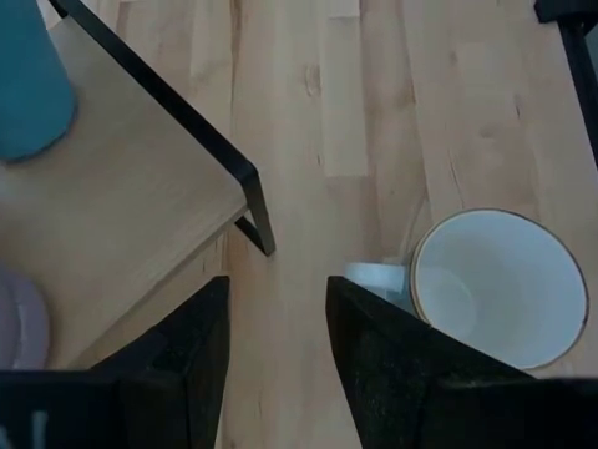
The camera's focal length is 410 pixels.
(1) If the gripper drifted off the white mug near (490,282) and ended up over the handle near (376,276), which way did it drift, right or left?
Solution: Left
(2) If this photo were turned upside down, would the handle near (376,276) show up to the left or right of the white mug near (490,282)?
Solution: Right
